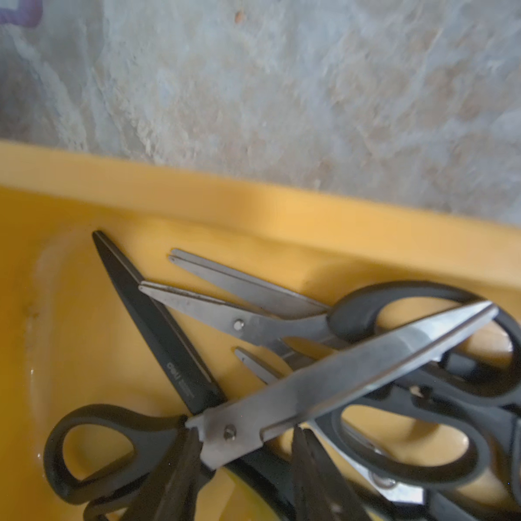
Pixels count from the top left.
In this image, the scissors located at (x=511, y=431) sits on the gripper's right.
